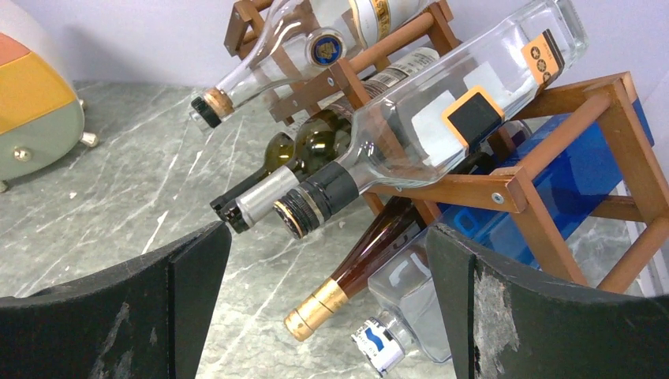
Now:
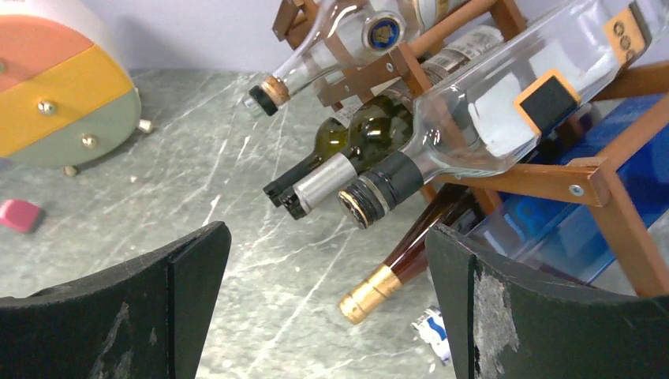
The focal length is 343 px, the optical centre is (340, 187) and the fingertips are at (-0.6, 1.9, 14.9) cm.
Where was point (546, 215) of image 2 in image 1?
[479, 224]
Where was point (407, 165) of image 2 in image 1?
[342, 175]
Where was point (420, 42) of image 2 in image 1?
[360, 58]
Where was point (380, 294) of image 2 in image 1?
[326, 308]
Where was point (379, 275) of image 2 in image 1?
[326, 289]
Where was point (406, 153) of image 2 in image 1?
[341, 164]
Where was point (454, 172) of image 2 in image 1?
[390, 182]
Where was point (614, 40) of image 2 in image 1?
[531, 62]
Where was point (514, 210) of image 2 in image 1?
[453, 220]
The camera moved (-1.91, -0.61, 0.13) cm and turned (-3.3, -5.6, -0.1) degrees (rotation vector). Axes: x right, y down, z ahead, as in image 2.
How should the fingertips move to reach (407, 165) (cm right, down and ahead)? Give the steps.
Match in image 1: (342, 175)
Lens distortion: small
With the camera's turn undone = (342, 175) rotated by (3.3, 5.6, 0.1) degrees = (376, 155)
Parallax in x = 376 - 407 = -31 px
Pixels from centre = 376 - 340 = 36 px
Depth = (focal length * move right - pixels from centre * move ahead) / parallax = (343 * (-1.91) - 36 * 0.13) / (-31) = (-655.13 - 4.68) / (-31) = -659.81 / (-31) = 21.3 cm
Right of the camera = (x - centre x) * depth / focal length = (407 - 340) * 21.3 / 343 = 4.2 cm
Down from the camera = (y - centre y) * depth / focal length = (165 - 187) * 21.3 / 343 = -1.4 cm
Offset = (right, down, depth) - fingertips = (4.2, -1.4, 21.3) - (-0.6, 1.9, 14.9) = (4.8, -3.3, 6.4) cm
Between the fingers? no
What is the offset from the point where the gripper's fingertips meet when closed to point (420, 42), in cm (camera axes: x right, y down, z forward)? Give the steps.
Match in image 1: (360, 58)
Lens distortion: small
With the camera's turn undone = (360, 58) rotated by (3.3, 5.6, 0.1) degrees = (395, 33)
Parallax in x = 395 - 420 = -25 px
Pixels from centre = 395 - 340 = 55 px
Depth = (focal length * move right - pixels from centre * move ahead) / parallax = (343 * (-1.91) - 55 * 0.13) / (-25) = (-655.13 - 7.15) / (-25) = -662.28 / (-25) = 26.5 cm
Right of the camera = (x - centre x) * depth / focal length = (420 - 340) * 26.5 / 343 = 6.2 cm
Down from the camera = (y - centre y) * depth / focal length = (42 - 187) * 26.5 / 343 = -11.2 cm
Offset = (right, down, depth) - fingertips = (6.2, -11.2, 26.5) - (-0.6, 1.9, 14.9) = (6.8, -13.1, 11.6) cm
Between the fingers? no
